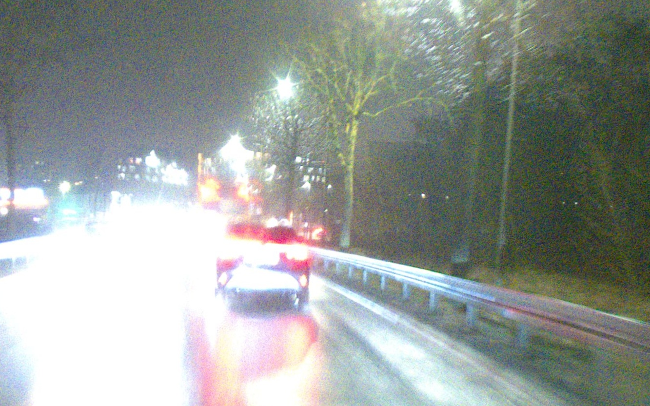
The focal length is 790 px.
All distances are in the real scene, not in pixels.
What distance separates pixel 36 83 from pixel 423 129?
3816 centimetres

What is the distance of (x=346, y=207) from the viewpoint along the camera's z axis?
26483 millimetres

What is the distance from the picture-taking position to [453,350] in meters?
9.36

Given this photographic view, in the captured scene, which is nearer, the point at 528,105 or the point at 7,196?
the point at 528,105

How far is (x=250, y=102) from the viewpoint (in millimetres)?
38461

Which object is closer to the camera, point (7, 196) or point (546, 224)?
point (7, 196)

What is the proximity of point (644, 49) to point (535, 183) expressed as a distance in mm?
10595

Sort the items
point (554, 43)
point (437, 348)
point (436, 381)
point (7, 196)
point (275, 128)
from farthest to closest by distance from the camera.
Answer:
point (275, 128) → point (7, 196) → point (554, 43) → point (437, 348) → point (436, 381)

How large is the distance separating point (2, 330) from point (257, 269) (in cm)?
417

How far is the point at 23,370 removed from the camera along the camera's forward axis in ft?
25.5

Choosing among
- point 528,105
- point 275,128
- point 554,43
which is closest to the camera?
point 554,43

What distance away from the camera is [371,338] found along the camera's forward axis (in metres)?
10.3

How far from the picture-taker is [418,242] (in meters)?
40.6

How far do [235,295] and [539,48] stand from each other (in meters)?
6.84

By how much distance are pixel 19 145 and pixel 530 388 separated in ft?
70.1

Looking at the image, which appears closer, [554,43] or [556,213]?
[554,43]

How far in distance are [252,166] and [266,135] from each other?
1304cm

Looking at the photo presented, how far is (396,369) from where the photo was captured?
26.7 ft

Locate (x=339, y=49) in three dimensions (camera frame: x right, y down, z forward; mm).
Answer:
(462, -4620, 24996)

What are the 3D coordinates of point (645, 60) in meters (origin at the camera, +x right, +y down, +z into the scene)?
(15.44, -6.54, 38.77)

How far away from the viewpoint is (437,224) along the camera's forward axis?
4309cm

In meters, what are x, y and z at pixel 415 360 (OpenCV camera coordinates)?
(0.99, 1.65, 8.70)

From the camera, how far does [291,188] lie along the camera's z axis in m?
38.4
